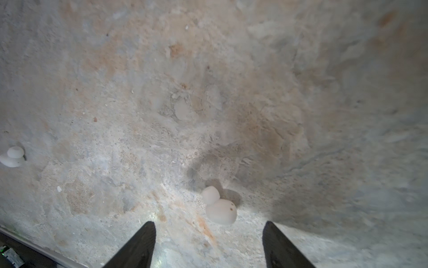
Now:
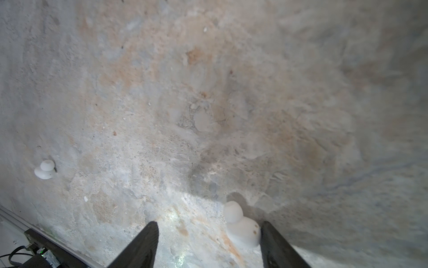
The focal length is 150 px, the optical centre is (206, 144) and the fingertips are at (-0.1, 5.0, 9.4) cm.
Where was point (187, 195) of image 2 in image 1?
[166, 181]
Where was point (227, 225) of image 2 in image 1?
[205, 208]
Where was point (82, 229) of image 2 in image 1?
[52, 222]
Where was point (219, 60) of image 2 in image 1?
[198, 56]
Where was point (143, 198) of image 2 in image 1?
[122, 185]
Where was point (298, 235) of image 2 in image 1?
[262, 213]
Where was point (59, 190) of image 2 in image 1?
[27, 180]
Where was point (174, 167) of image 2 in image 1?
[154, 154]
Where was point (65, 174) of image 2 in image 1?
[36, 162]
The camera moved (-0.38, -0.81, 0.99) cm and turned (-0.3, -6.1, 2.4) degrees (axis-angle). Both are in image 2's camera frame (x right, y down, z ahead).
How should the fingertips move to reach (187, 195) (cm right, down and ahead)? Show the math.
Match in image 1: (166, 181)
Lens distortion: small
Corrected for the turn = (166, 181) rotated by (0.3, 6.1, -2.4) degrees = (184, 181)
Disparity in y = 181 − 195 = -14 px
Pixels from centre = 181 − 144 = 37 px
Depth = (focal length × move down − pixels from centre × move ahead) / disparity = (150 × (-0.81) − 37 × 0.99) / (-14) = (-121.5 − 36.63) / (-14) = -158.13 / (-14) = 11.3 cm
Right of the camera ≈ -1.4 cm
Down from the camera ≈ 3.6 cm
From the fingertips = (right, down, depth) − fingertips = (-1.4, 3.6, 11.3) − (-0.1, 5.0, 9.4) = (-1.3, -1.4, 1.9) cm
Would closing now pinch that exact spot? no
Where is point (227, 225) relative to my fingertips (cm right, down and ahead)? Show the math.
Match in image 1: (205, 208)
Lens distortion: small
Corrected for the turn = (205, 208) rotated by (0.3, 6.1, -2.4) degrees = (224, 207)
Disparity in y = 207 − 225 = -18 px
Pixels from centre = 207 − 144 = 63 px
Depth = (focal length × move down − pixels from centre × move ahead) / disparity = (150 × (-0.81) − 63 × 0.99) / (-18) = (-121.5 − 62.37) / (-18) = -183.87 / (-18) = 10.2 cm
Right of the camera ≈ 1.5 cm
Down from the camera ≈ 5.1 cm
From the fingertips = (right, down, depth) − fingertips = (1.5, 5.1, 10.2) − (-0.1, 5.0, 9.4) = (1.6, 0.1, 0.8) cm
Would closing now pinch that exact spot? maybe
